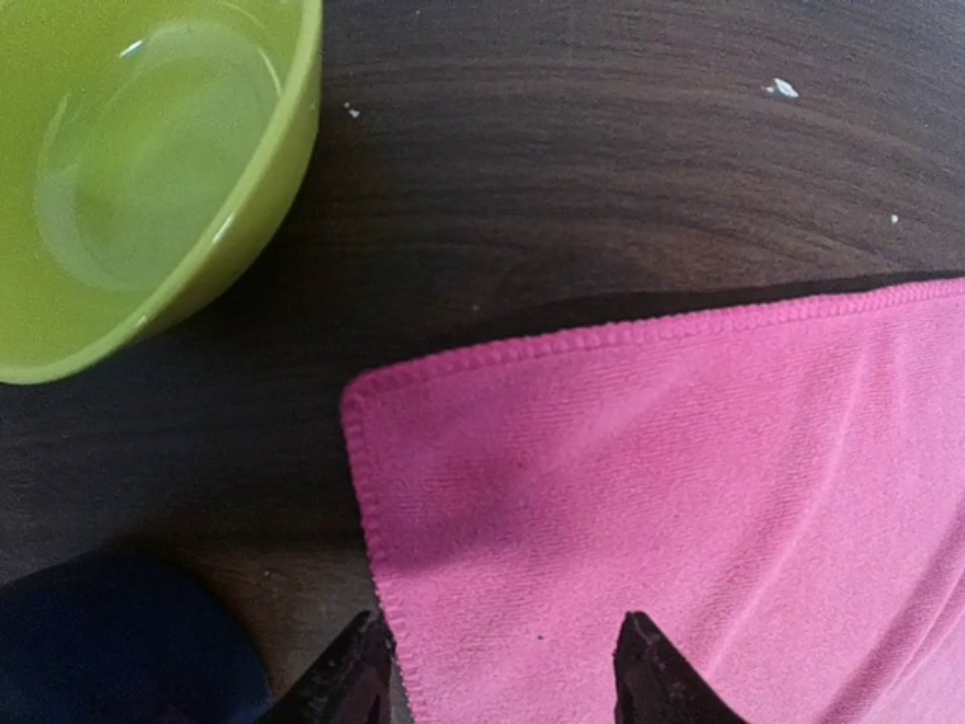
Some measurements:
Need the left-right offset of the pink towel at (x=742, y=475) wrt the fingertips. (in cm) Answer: right by 6.5
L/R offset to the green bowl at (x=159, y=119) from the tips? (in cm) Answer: left by 9.3
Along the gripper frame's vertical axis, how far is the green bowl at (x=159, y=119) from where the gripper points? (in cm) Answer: up by 10.7
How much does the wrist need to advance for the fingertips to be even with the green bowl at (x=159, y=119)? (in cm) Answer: 6.0
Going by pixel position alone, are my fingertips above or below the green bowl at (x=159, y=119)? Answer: below
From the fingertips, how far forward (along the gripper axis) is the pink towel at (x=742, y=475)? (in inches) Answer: 1.5
